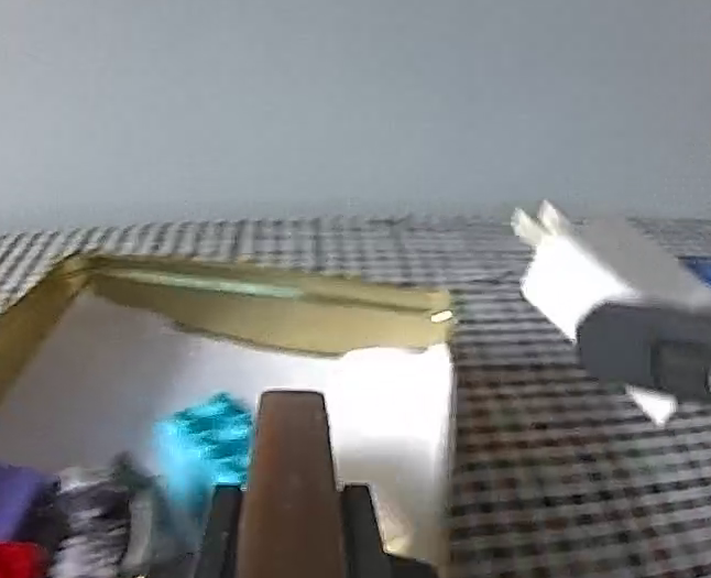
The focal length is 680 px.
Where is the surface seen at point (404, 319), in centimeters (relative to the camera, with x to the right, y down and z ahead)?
(2.3, 1.4, 31.1)

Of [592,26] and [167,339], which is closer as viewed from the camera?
[167,339]

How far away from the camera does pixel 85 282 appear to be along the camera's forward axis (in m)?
0.330

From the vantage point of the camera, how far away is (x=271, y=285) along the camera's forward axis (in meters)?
0.323

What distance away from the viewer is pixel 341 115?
50.0cm

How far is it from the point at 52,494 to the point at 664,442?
270 millimetres

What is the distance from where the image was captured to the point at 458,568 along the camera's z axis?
0.226m

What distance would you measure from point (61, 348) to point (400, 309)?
0.162m

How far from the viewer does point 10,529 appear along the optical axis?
19.2 centimetres

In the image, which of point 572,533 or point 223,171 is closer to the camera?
point 572,533

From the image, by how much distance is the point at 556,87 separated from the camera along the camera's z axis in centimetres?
51.1

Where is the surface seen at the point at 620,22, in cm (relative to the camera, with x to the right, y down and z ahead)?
(22.0, -21.9, 49.1)

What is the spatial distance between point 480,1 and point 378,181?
164 millimetres

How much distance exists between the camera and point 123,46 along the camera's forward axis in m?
0.452

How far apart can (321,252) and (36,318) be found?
214 mm

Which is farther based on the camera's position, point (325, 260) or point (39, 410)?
point (325, 260)

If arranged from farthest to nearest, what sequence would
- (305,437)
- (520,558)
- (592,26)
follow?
(592,26), (520,558), (305,437)

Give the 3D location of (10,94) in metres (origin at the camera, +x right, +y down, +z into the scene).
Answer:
(-0.260, -0.154, 0.452)

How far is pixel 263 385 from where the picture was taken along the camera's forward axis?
1.013ft

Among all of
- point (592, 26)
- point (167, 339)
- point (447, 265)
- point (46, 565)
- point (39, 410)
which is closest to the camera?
point (46, 565)

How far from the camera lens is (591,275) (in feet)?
0.514

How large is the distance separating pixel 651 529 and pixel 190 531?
184 mm

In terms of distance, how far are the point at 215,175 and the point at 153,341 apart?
0.724 feet
